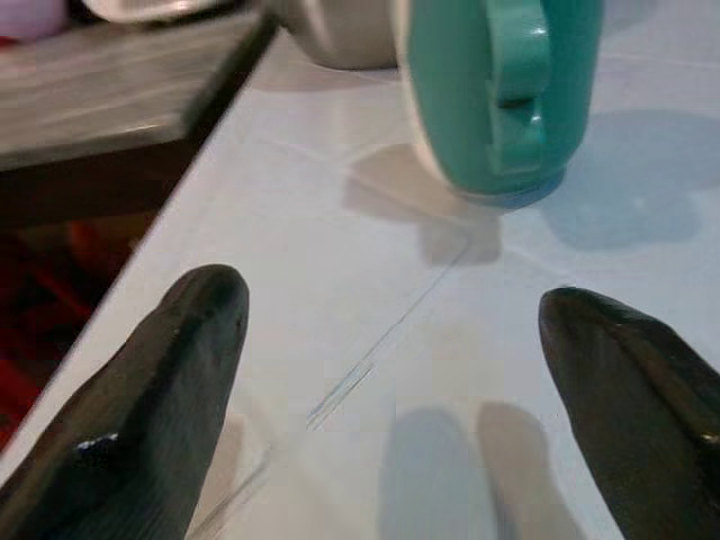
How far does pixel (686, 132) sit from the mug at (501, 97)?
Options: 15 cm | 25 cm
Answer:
15 cm
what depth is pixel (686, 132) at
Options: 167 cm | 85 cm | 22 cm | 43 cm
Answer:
22 cm
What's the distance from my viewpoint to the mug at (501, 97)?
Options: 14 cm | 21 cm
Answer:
14 cm
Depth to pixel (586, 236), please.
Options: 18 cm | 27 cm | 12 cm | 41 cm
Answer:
18 cm
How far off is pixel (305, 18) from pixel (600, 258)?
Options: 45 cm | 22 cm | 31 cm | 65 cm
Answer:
31 cm
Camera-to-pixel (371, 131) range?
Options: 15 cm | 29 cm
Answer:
29 cm
